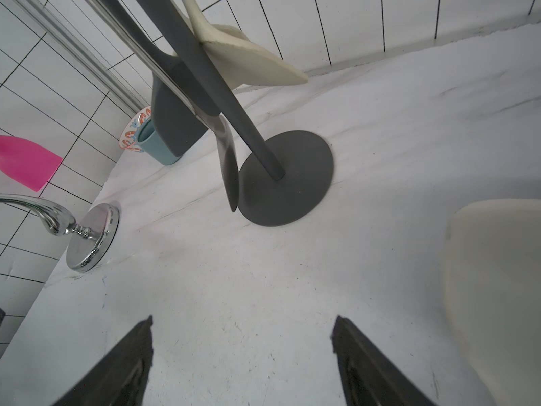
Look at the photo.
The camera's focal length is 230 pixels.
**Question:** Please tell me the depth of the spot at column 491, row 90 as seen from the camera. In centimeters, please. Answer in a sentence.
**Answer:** The spot at column 491, row 90 is at a depth of 24.8 cm.

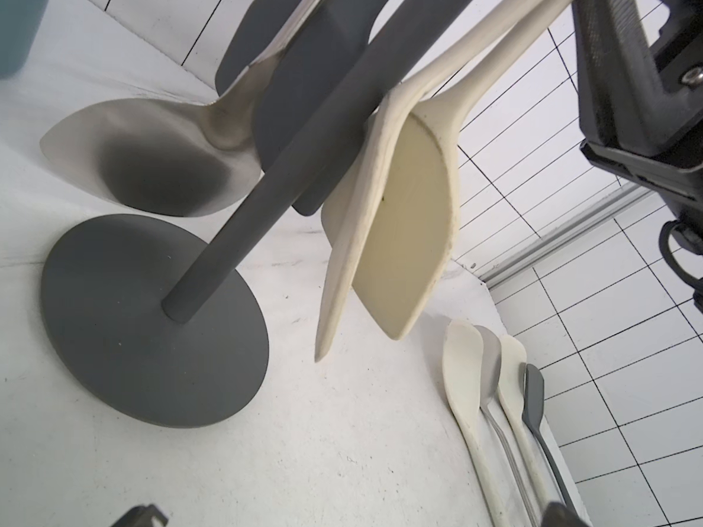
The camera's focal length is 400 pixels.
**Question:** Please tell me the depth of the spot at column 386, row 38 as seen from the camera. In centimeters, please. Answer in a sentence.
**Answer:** The spot at column 386, row 38 is at a depth of 15.7 cm.

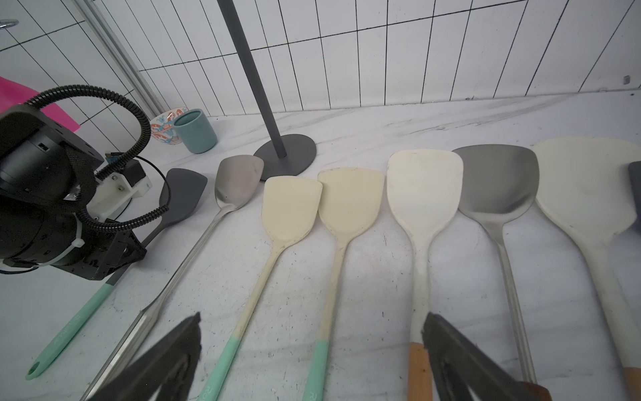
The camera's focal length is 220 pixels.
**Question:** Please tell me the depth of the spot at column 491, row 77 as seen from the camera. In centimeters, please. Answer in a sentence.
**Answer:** The spot at column 491, row 77 is at a depth of 42.8 cm.

